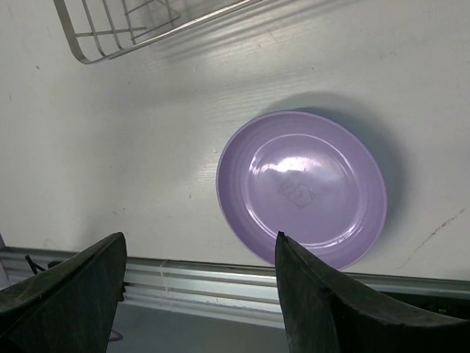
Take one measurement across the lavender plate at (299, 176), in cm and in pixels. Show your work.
True size ~ 19.8 cm
Edges: (216, 182), (386, 194)
Size in pixels = sqrt((386 - 216)**2 + (194 - 182)**2) = 170 px
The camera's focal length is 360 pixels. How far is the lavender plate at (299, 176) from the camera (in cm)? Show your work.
Depth = focal length * true size / size in pixels = 360 * 19.8 / 170 = 41.9 cm
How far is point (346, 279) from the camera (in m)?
0.096
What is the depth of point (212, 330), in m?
0.607
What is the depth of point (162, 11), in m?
0.441
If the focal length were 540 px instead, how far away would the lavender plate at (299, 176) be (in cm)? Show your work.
Depth = focal length * true size / size in pixels = 540 * 19.8 / 170 = 62.9 cm
